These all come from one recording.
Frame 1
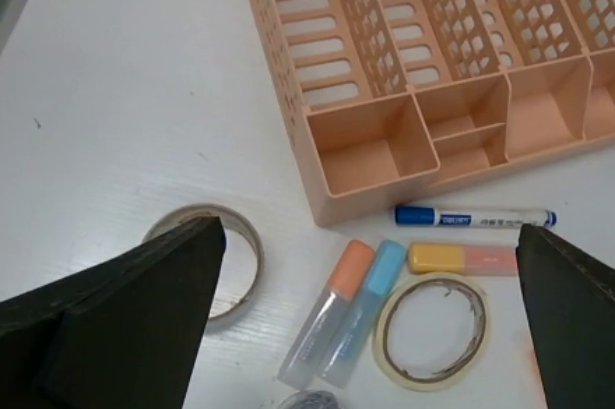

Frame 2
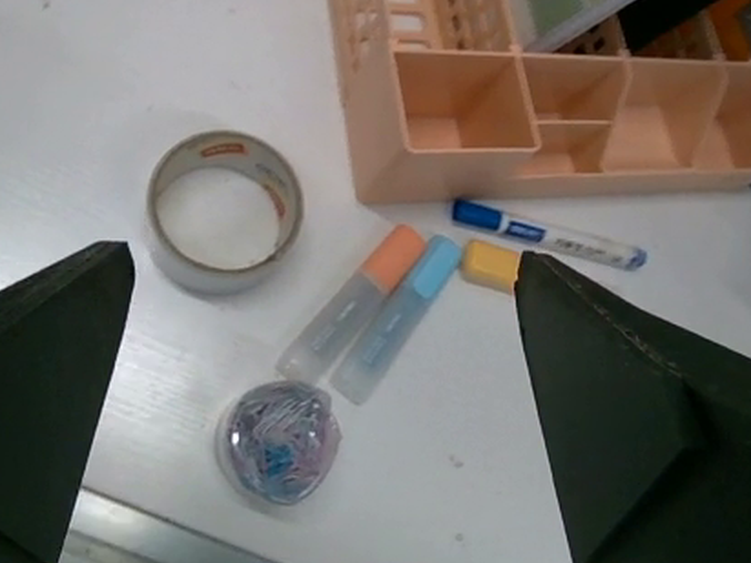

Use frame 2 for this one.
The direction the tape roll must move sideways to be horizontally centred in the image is right.
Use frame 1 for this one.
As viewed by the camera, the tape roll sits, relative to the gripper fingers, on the right.
